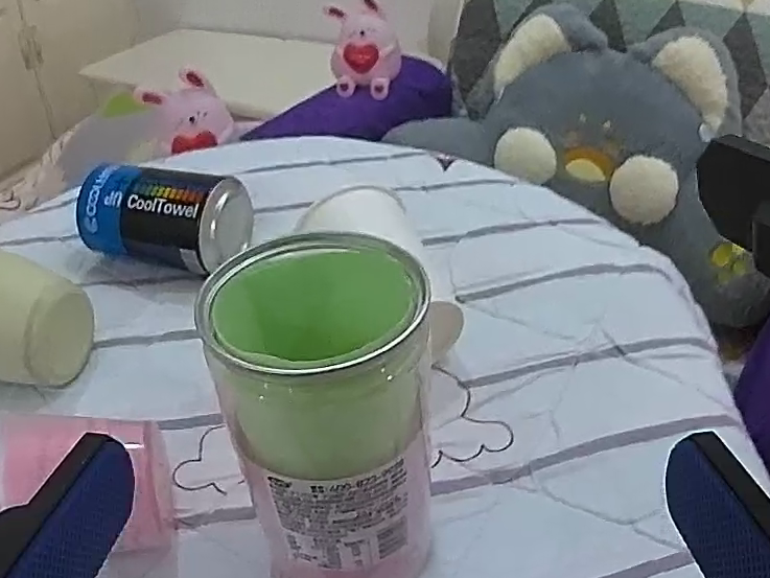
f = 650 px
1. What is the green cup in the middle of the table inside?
A clear container with a metal rim
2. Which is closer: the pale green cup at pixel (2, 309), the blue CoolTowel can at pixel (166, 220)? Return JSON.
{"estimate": "pale green cup"}
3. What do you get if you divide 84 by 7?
Dividing 84 by 7 gives 12.
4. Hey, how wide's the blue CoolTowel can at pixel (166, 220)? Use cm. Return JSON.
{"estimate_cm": 6.0}
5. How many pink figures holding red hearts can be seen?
There are two pink figures holding red hearts.
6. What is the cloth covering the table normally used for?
It is used to protect a table's surface and make it look nice.
